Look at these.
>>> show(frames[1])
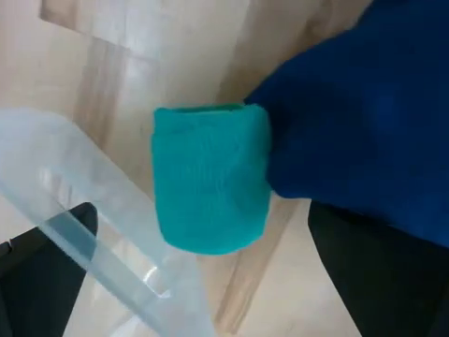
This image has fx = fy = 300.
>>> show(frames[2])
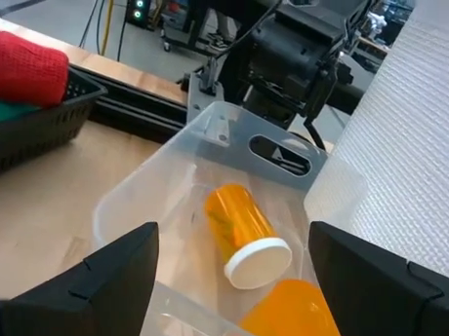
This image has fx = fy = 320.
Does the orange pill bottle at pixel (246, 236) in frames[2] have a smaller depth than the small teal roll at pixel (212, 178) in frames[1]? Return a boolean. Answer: false
